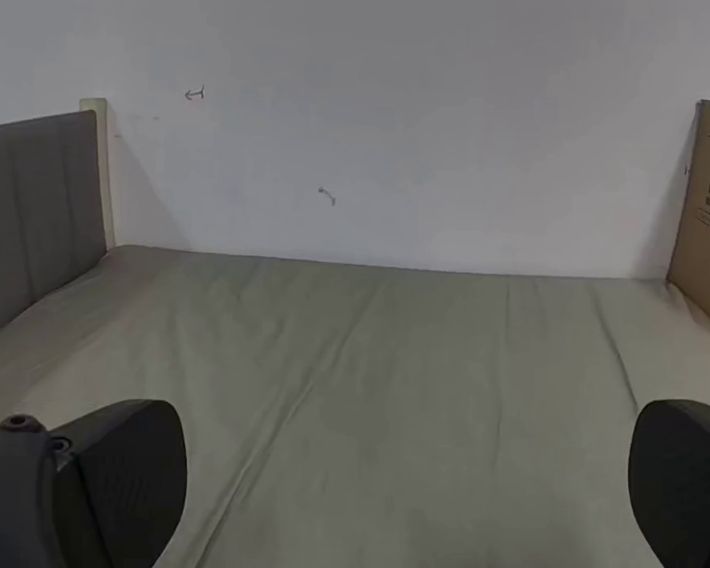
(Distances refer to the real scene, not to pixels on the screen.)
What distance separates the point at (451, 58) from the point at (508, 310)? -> 56.1 centimeters.
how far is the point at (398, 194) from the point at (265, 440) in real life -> 66.3 centimeters.
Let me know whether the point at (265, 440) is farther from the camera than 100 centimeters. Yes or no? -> No.
